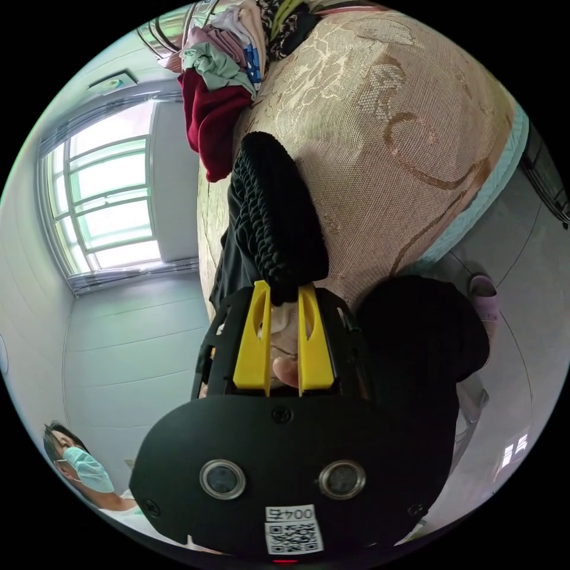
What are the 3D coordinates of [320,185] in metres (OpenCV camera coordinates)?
(0.040, -0.127, 0.177)

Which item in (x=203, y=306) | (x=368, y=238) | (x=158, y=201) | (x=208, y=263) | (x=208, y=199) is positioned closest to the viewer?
(x=368, y=238)

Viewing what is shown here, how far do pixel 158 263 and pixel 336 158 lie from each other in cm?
422.5

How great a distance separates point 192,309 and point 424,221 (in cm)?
368.4

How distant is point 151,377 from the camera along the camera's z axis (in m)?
2.02

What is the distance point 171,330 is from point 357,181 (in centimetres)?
351.5

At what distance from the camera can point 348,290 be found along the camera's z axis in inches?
8.63

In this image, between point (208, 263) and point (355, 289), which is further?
point (208, 263)

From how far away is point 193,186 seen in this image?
2235mm

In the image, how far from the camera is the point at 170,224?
256.4cm

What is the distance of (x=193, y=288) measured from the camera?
3424mm

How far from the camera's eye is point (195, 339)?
2781mm

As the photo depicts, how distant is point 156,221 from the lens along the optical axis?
2.41 metres

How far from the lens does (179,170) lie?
193.2 cm

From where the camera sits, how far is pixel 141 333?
2392 mm

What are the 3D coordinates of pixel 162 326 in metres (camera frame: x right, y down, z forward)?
(-2.391, 0.676, 2.666)

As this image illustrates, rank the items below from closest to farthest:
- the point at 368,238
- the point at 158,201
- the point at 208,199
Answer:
the point at 368,238 < the point at 208,199 < the point at 158,201

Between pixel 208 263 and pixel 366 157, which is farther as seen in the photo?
pixel 208 263

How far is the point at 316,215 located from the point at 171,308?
369.1 centimetres

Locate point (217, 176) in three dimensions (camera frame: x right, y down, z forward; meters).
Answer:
(-0.244, -0.397, 0.472)

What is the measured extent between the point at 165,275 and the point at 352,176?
13.877ft

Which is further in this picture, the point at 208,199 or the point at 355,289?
the point at 208,199

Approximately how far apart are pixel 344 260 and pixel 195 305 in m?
3.63
